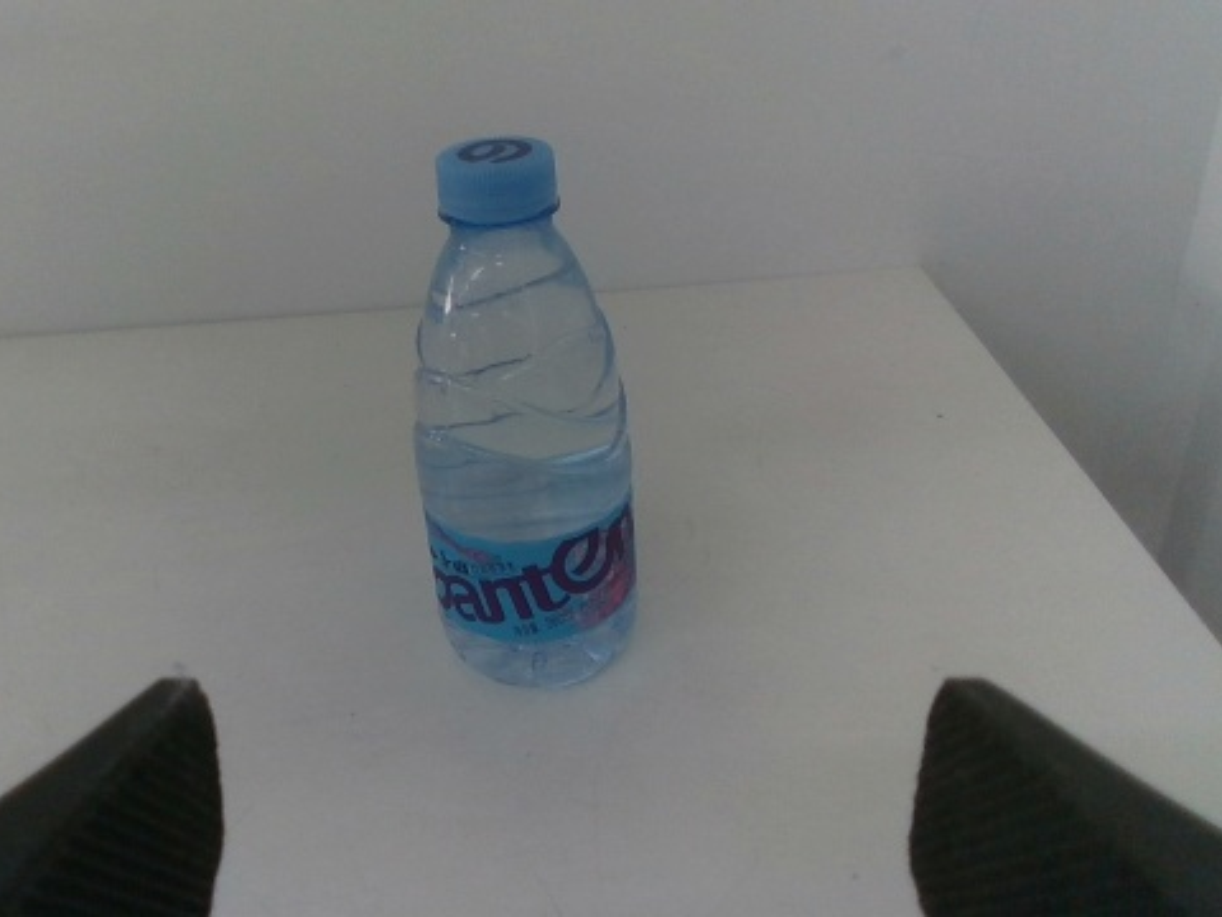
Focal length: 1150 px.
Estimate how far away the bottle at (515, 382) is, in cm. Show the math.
True size ≈ 16.5 cm
Opposite edges: (491, 138), (546, 685)
Size in the image = √((546 - 491)² + (685 - 138)²) = 550 px
Distance = focal length × true size / size in the image = 1150 × 16.5 / 550 = 34.5 cm
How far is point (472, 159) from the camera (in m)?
0.303
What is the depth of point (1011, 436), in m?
0.478
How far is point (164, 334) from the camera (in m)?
0.630
